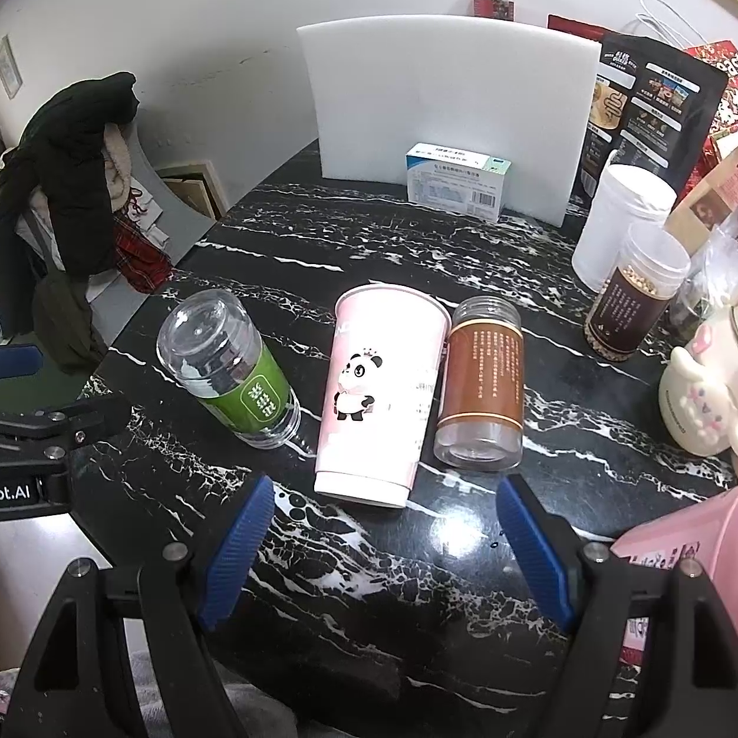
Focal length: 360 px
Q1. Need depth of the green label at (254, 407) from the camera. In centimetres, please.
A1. 22.3 centimetres

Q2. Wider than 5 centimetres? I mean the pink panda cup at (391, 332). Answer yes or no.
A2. yes

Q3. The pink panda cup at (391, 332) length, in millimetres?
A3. 141 millimetres

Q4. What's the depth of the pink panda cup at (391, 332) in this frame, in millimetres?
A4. 230 millimetres

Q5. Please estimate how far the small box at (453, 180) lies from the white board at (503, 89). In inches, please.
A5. 5.1 inches

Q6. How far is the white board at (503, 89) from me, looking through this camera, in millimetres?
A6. 281 millimetres

